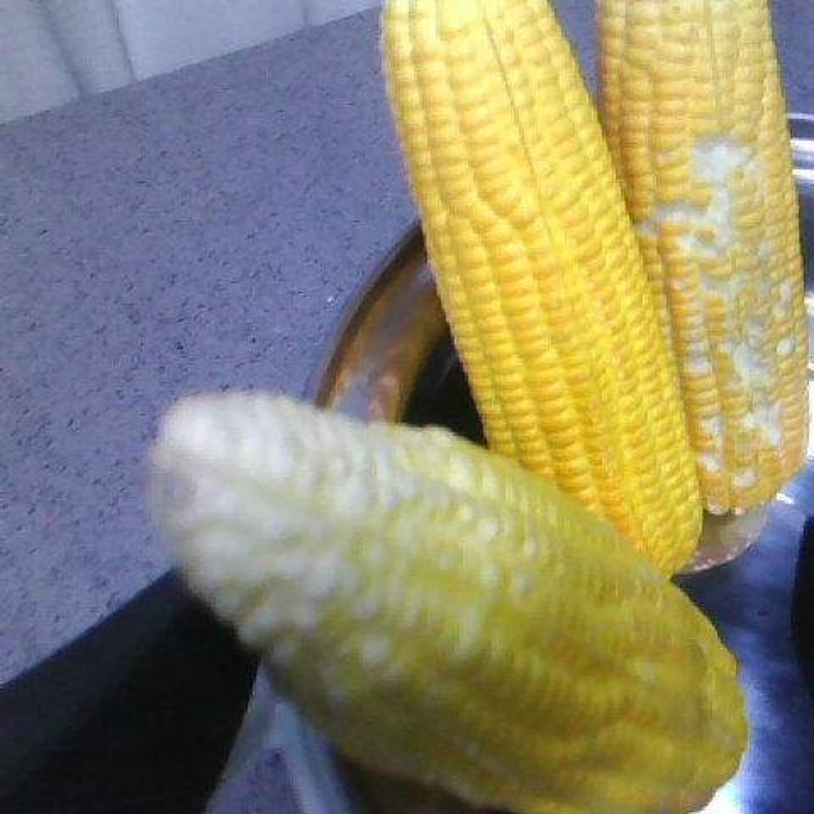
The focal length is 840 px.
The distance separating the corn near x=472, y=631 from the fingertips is 0.9 inches.
